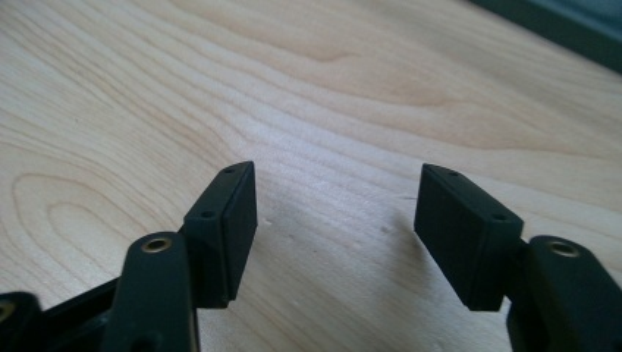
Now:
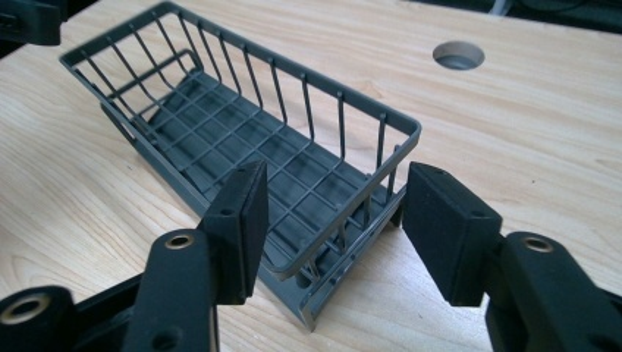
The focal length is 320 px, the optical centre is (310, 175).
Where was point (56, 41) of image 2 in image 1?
moved
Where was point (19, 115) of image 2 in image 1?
out of view
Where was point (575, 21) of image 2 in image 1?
out of view
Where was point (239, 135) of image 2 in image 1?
out of view
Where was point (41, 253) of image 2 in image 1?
out of view
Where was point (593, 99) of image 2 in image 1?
out of view
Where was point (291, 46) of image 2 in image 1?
out of view
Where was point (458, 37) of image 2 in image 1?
out of view
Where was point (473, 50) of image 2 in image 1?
out of view
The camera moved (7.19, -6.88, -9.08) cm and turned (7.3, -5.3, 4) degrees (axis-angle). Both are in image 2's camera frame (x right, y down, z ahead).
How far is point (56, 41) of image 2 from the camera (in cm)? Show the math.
In image 1: it moved, so can't triangulate
Estimated depth: about 19.1 cm
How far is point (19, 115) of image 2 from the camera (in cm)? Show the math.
In image 1: out of view, so can't triangulate
Estimated depth: about 36.4 cm
